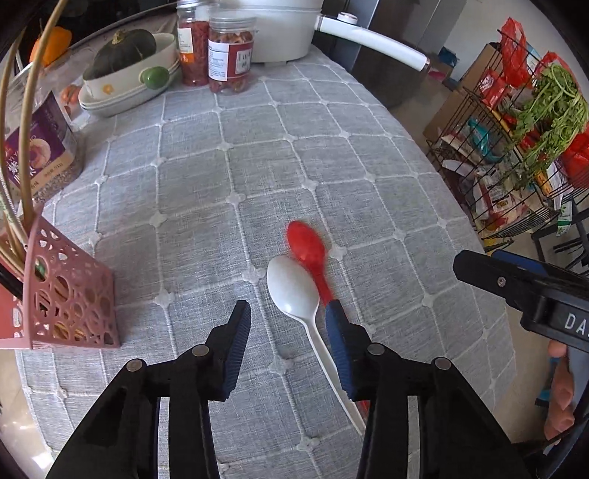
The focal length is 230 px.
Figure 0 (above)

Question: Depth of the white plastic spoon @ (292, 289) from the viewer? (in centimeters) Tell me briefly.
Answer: I'd say 16.5 centimeters.

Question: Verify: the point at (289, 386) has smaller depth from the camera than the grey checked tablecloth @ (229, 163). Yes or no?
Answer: yes

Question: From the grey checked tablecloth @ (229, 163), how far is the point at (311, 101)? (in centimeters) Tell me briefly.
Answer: approx 16.2 centimeters

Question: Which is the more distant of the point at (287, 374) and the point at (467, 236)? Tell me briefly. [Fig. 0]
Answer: Looks like the point at (467, 236).

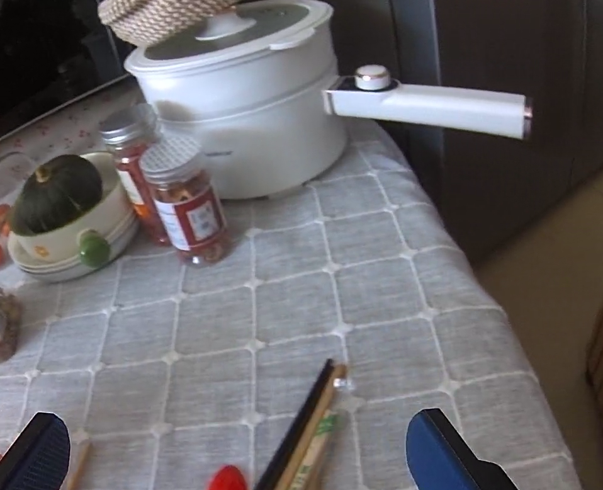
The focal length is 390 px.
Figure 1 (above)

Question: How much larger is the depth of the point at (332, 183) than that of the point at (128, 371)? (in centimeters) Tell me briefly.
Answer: The point at (332, 183) is farther by 15.6 centimeters.

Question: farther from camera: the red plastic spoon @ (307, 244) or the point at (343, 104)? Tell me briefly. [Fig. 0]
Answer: The point at (343, 104) is further.

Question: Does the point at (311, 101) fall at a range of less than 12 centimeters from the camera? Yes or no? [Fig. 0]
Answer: no

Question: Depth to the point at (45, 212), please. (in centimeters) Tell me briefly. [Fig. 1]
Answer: 43.8 centimeters or so.

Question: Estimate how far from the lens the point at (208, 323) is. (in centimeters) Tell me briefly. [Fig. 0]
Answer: Approximately 15.2 centimeters.

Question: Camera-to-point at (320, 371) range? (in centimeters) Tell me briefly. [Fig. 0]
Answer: About 15.0 centimeters.

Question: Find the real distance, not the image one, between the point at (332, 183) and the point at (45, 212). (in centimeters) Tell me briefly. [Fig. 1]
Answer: Estimated: 31.9 centimeters.

